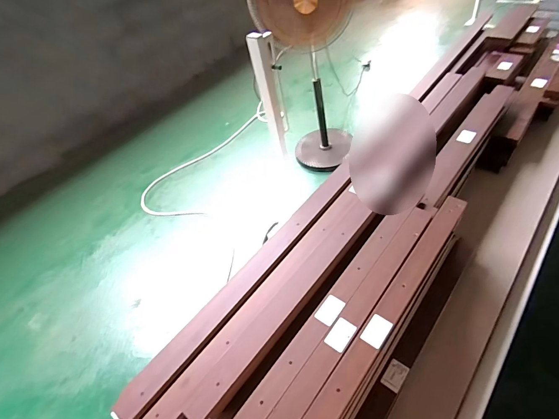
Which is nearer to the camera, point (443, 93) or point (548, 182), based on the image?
point (548, 182)

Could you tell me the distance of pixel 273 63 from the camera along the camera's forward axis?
113.7 cm

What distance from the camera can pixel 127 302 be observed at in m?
1.751

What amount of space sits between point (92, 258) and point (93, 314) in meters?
0.355

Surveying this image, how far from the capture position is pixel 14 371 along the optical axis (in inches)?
60.64

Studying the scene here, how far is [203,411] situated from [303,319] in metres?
0.255

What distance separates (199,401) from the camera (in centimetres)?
65.2

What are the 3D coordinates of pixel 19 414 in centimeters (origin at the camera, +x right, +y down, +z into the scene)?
(-104.6, 83.1, 140.9)

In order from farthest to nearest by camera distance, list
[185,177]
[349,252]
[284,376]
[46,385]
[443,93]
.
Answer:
[185,177] > [46,385] > [443,93] > [349,252] > [284,376]

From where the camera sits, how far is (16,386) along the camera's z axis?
1.495 meters

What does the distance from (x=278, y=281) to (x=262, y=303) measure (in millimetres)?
69

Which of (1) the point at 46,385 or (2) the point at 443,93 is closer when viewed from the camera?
(2) the point at 443,93

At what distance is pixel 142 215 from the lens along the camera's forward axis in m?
2.190

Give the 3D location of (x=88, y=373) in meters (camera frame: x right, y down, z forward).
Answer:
(-0.843, 0.730, 1.526)

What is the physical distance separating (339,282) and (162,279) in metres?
1.334

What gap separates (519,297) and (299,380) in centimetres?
66.3

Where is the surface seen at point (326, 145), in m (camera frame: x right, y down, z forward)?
(0.335, -0.454, 2.306)

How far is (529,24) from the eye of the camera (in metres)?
1.620

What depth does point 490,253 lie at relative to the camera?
0.927 metres

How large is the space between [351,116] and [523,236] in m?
1.999

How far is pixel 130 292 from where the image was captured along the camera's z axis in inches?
70.23

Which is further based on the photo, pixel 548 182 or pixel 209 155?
pixel 209 155

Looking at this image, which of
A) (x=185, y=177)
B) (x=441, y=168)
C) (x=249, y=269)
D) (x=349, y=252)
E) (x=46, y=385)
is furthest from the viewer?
(x=185, y=177)
